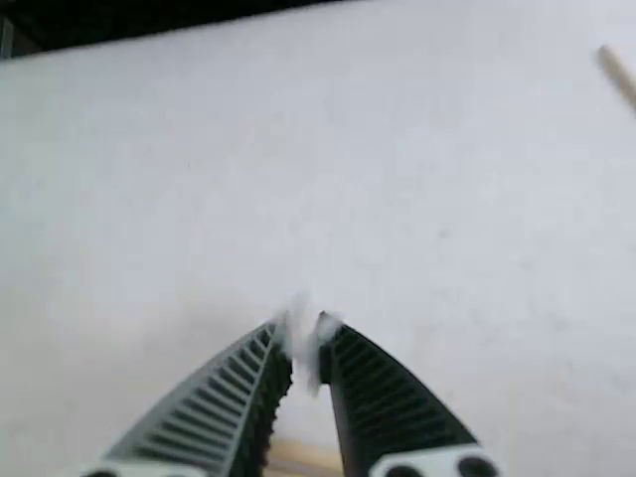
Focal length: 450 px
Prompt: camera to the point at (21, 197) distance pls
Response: about 7.8 inches

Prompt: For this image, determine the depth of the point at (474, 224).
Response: about 7.3 inches

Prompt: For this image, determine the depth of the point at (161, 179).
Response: about 7.9 inches

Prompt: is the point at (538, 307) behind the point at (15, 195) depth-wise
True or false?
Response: false

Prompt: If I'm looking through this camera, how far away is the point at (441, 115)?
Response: about 8.2 inches

